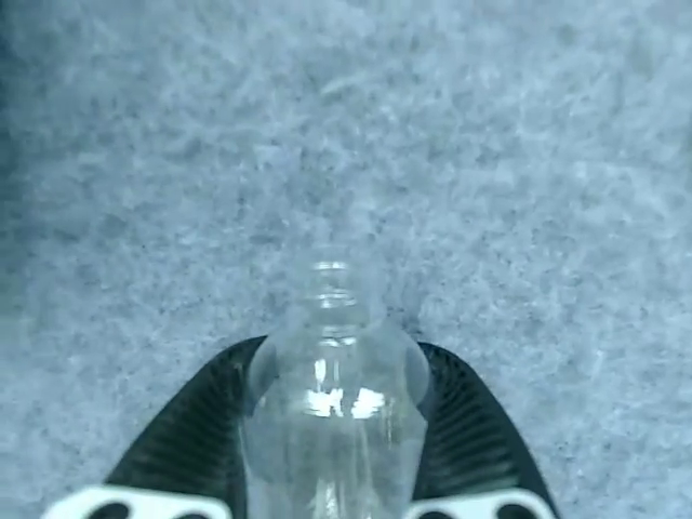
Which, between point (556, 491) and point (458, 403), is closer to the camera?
point (458, 403)

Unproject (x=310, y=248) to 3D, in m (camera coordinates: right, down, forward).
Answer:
(-0.011, -0.003, 0.112)

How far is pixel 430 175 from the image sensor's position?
0.11m

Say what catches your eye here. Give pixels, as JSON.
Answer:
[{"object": "clear bottle", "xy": [329, 434]}]

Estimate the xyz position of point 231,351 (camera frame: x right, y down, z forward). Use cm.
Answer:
(-2.9, 2.1, 11.2)

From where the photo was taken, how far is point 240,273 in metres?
0.12

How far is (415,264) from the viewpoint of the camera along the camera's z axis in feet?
0.37

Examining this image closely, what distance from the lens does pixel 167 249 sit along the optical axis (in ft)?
0.37

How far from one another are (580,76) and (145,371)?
0.397 feet

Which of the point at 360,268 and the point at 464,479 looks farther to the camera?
the point at 360,268

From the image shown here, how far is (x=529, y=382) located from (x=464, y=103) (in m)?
0.07

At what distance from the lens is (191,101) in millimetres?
103

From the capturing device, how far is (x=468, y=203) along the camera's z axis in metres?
0.11

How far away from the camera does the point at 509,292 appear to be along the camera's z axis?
116 millimetres

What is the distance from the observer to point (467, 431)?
0.296 ft

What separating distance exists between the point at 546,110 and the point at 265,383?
0.08 metres

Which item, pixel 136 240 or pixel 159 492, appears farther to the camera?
pixel 136 240

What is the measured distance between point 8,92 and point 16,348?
0.201 feet
